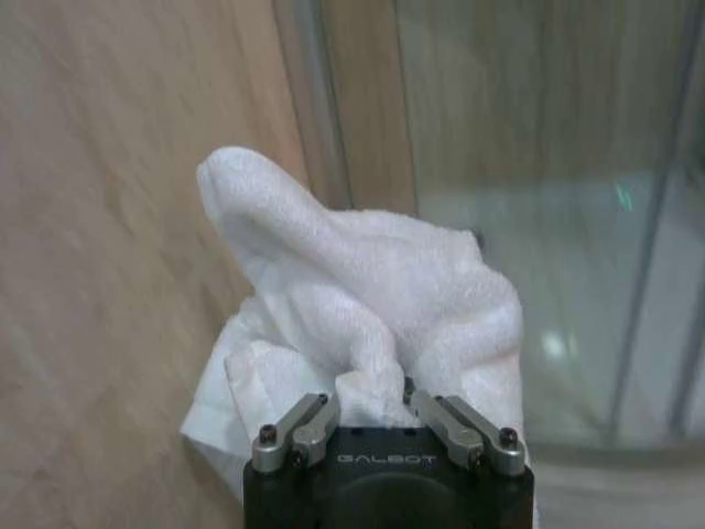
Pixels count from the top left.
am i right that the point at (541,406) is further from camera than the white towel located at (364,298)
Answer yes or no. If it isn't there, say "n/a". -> Yes
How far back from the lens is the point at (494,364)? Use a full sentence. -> In this image, the depth of the point at (494,364) is roughly 0.213 m.
